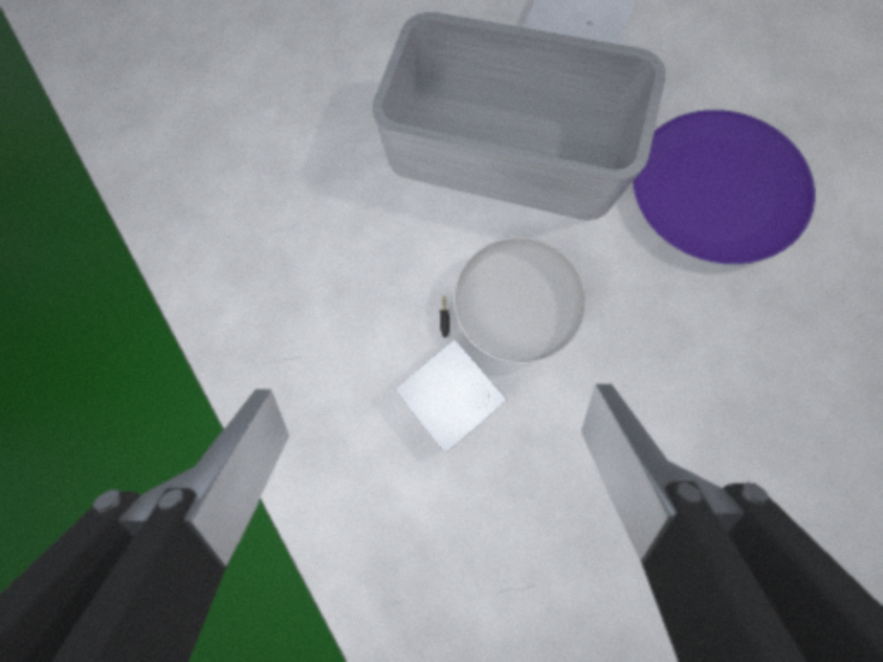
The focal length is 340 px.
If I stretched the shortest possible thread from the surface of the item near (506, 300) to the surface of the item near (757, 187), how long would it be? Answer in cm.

8

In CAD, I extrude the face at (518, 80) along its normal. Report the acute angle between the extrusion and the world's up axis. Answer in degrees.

90

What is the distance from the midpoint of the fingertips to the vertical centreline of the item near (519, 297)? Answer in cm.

11

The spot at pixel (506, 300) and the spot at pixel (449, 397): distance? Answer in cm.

10

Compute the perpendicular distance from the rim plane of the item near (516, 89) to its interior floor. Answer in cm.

5

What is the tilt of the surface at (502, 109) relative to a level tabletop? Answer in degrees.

0

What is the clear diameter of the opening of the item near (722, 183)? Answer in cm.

15

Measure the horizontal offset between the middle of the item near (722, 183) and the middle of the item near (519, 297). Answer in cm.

22

